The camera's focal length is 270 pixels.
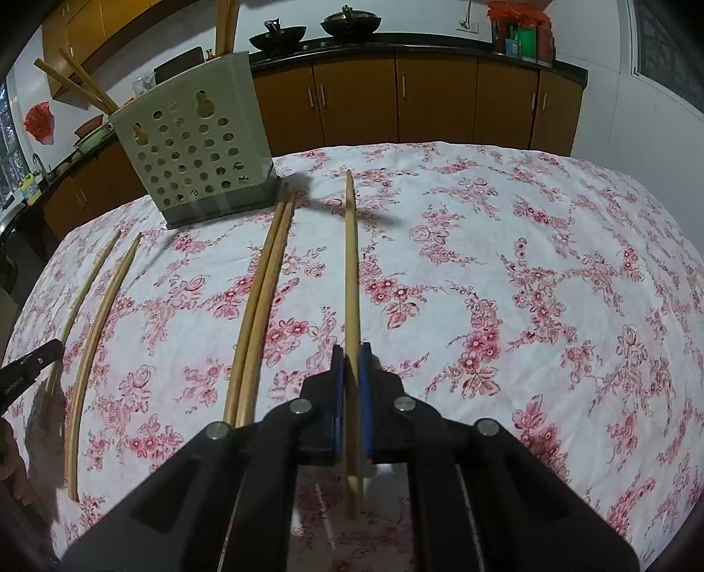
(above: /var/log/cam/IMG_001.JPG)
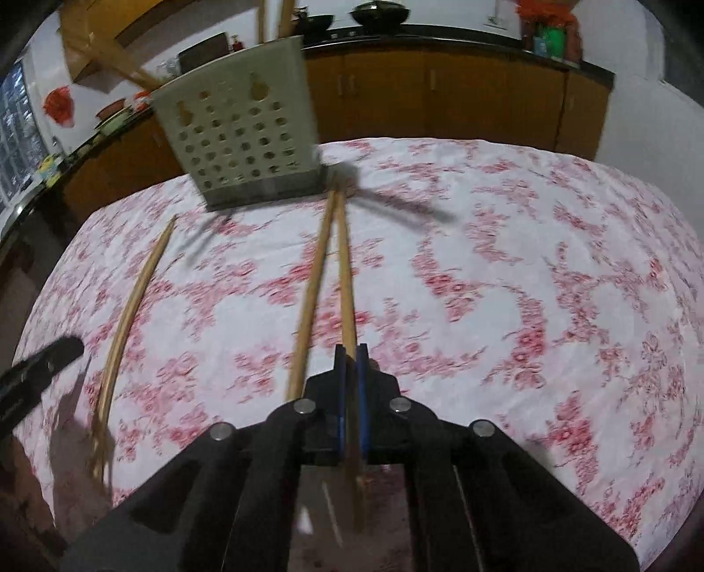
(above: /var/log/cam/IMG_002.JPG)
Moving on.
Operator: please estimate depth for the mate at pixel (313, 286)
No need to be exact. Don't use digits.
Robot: Seventeen centimetres.
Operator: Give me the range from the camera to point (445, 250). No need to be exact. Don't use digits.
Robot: Eighteen centimetres.
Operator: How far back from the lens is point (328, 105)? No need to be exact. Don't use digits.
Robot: One hundred eleven centimetres.
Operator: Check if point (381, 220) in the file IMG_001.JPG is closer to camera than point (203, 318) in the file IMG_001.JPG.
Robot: Nope.
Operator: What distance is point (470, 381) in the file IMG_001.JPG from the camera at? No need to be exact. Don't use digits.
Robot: Twelve centimetres.
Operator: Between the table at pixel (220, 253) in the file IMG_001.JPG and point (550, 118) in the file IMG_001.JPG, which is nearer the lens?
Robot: The table at pixel (220, 253) in the file IMG_001.JPG.
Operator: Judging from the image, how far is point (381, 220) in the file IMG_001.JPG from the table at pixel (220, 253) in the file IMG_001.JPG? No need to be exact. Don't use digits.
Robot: Thirteen centimetres.
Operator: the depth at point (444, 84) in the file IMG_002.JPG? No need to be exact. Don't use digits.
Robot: Ninety-six centimetres.
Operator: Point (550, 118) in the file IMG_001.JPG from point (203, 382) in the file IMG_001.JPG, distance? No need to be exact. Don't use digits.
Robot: One hundred eighty-three centimetres.
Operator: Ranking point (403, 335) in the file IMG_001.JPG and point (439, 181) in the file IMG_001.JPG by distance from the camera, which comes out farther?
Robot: Point (439, 181) in the file IMG_001.JPG.
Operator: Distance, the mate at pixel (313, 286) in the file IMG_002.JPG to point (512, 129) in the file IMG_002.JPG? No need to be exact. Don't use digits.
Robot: One hundred fifty-two centimetres.
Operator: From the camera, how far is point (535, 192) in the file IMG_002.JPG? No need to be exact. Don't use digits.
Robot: Twenty-one centimetres.
